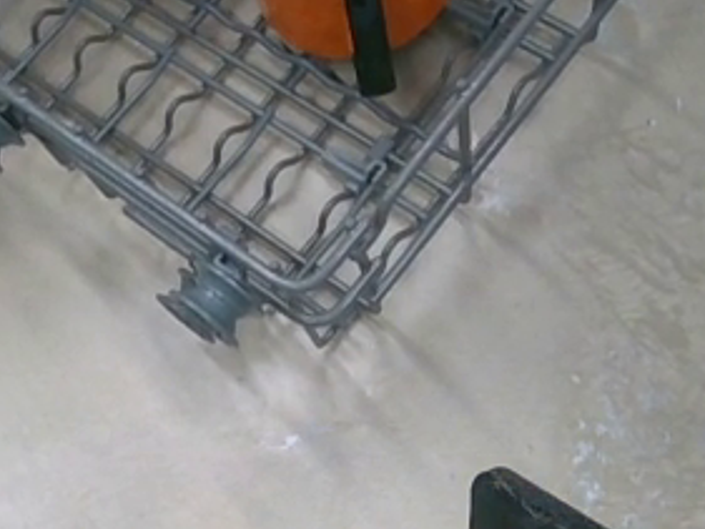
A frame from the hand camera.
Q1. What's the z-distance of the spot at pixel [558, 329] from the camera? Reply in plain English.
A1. The range from the camera to the spot at pixel [558, 329] is 39.2 cm.

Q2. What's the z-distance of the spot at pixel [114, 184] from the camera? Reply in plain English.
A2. The range from the camera to the spot at pixel [114, 184] is 36.3 cm.

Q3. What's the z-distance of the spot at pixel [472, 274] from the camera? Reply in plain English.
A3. The range from the camera to the spot at pixel [472, 274] is 40.5 cm.

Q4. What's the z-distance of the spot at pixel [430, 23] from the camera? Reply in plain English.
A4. The range from the camera to the spot at pixel [430, 23] is 43.3 cm.

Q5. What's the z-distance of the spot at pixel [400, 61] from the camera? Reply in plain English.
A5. The range from the camera to the spot at pixel [400, 61] is 44.1 cm.

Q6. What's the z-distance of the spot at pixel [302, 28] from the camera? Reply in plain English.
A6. The range from the camera to the spot at pixel [302, 28] is 42.1 cm.

